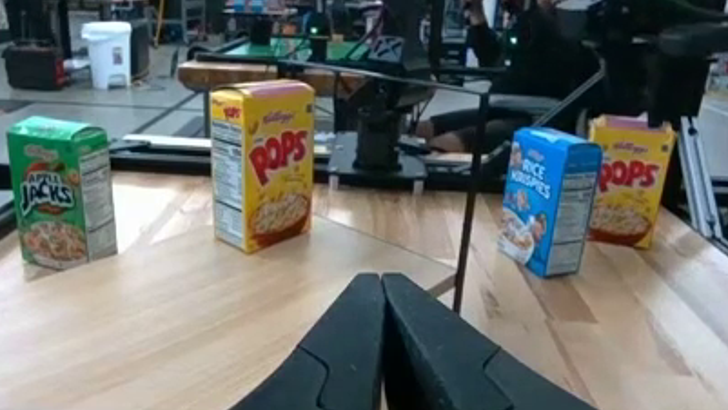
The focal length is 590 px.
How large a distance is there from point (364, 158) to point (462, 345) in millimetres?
697

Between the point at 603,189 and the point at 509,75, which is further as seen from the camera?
the point at 509,75

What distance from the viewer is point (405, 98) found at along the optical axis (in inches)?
28.65

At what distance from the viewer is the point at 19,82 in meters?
4.827

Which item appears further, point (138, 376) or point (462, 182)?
point (462, 182)

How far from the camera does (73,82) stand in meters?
5.070

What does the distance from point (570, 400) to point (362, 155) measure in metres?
0.709

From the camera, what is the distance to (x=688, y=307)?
51.9cm

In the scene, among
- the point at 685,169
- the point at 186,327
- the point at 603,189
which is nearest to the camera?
the point at 186,327

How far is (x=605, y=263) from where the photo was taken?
0.595 metres

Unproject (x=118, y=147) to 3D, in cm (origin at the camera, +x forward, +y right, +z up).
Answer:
(80.3, -34.4, 8.0)

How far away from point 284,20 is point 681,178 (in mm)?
1634

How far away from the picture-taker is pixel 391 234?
0.626 m

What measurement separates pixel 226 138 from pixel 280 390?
0.396 meters

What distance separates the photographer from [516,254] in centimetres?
58.7

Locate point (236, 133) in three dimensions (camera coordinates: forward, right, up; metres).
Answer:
(0.432, -0.095, 0.053)

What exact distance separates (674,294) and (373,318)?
0.537 m

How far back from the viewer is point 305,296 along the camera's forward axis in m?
0.405

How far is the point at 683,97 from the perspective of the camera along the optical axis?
1.866ft

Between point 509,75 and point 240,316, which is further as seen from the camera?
point 509,75

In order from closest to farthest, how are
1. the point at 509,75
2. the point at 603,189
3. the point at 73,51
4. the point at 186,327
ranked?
the point at 186,327 < the point at 603,189 < the point at 509,75 < the point at 73,51

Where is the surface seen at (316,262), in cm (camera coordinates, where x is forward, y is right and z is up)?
(45.4, -3.7, -4.4)

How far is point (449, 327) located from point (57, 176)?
47.7 centimetres
